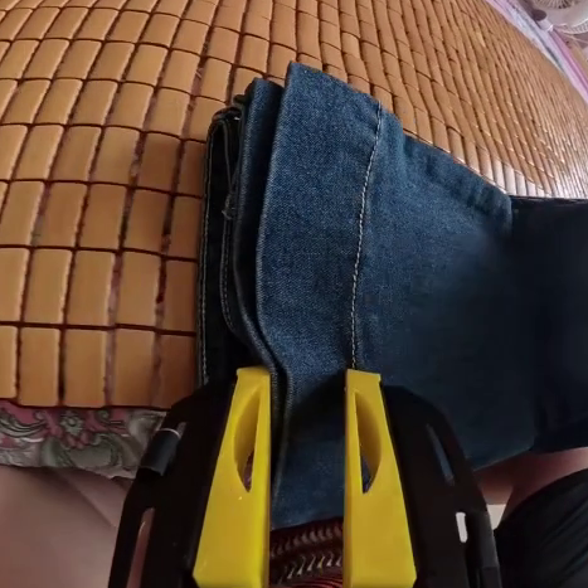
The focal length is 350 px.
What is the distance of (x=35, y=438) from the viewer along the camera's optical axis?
169mm

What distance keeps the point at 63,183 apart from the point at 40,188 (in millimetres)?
15

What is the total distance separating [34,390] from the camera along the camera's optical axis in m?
0.158

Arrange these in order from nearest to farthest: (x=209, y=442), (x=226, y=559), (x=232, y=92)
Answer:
(x=226, y=559), (x=209, y=442), (x=232, y=92)

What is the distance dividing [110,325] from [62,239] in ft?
0.193

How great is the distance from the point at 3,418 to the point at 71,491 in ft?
0.238

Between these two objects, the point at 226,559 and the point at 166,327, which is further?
the point at 166,327

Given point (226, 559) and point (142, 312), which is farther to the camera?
point (142, 312)

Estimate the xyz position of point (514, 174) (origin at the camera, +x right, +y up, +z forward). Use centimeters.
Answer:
(28.7, 17.3, 41.2)

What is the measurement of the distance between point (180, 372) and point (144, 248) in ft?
0.244

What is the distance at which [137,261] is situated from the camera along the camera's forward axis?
0.640 feet

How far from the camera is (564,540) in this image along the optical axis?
0.846 ft

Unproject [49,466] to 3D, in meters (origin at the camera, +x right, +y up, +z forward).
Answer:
(-0.171, -0.108, 0.191)

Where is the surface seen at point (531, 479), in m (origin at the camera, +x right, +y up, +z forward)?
(0.342, -0.250, 0.386)

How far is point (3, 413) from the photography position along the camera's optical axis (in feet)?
0.516

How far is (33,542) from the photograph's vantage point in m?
0.143

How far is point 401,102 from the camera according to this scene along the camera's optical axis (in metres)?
0.336

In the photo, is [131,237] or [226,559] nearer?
[226,559]

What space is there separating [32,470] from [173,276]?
0.163 meters

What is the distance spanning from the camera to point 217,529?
6.2cm

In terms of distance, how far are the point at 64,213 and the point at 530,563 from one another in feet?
1.722

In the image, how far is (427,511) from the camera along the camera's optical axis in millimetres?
64

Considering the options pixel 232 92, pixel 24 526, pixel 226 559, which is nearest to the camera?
pixel 226 559
